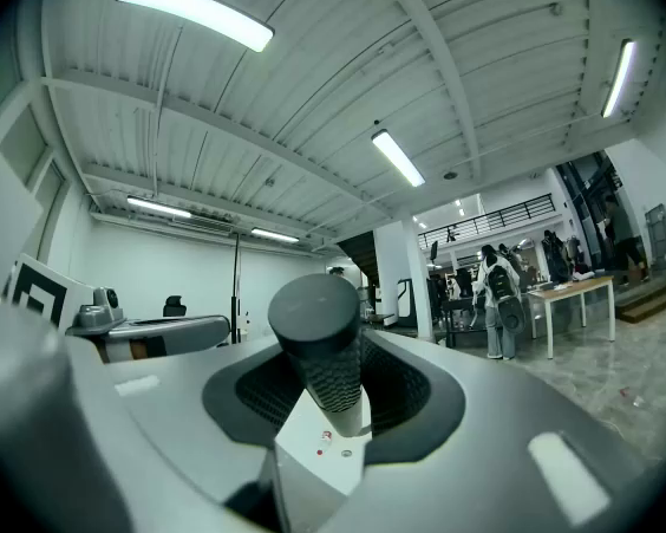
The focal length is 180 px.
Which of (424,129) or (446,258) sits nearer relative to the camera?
(424,129)

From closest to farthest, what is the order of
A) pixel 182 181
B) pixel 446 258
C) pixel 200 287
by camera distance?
pixel 182 181 < pixel 200 287 < pixel 446 258

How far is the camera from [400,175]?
2.537m

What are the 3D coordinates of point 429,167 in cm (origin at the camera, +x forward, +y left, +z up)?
(231.8, -151.1, 152.4)

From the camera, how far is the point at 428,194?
309.6cm

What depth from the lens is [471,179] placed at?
248.8cm

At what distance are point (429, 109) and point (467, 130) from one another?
53.3 centimetres

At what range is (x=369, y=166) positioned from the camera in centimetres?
232.0

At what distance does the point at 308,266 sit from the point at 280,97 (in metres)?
4.862

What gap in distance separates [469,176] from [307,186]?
9.574 ft

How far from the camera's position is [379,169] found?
2.403 meters

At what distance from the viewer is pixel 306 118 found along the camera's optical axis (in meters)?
1.508

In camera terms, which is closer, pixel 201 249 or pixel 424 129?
pixel 424 129

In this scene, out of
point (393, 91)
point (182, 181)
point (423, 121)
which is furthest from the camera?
point (182, 181)

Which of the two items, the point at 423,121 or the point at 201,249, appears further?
the point at 201,249

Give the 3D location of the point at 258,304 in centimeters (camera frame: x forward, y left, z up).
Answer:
(465.9, 202.7, -104.9)

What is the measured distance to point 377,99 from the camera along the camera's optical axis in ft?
4.241

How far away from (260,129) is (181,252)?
11.920 feet

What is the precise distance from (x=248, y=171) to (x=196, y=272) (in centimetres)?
296.7

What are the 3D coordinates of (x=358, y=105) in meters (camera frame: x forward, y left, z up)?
(1.371, -0.251, 1.606)

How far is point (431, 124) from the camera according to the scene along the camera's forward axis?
1.542 meters

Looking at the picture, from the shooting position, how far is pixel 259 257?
4.840 m

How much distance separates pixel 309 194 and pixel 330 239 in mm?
2035
